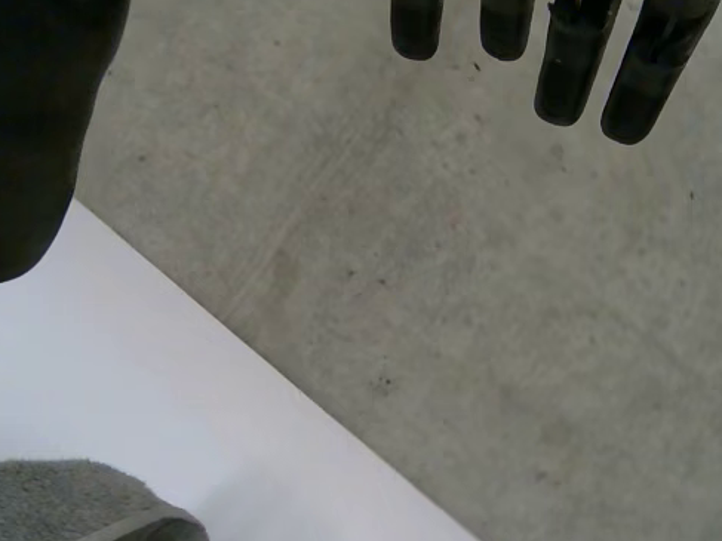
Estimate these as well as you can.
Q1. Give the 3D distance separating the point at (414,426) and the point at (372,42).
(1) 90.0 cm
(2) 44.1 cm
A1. 2

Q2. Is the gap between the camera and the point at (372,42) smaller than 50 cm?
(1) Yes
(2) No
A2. 2

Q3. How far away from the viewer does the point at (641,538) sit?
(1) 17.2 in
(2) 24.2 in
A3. 2

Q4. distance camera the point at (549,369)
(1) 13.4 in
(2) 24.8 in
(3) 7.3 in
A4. 2

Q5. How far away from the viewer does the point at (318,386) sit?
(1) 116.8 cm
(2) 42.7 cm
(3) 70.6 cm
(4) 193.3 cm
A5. 3

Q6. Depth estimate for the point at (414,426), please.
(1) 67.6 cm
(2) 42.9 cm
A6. 1

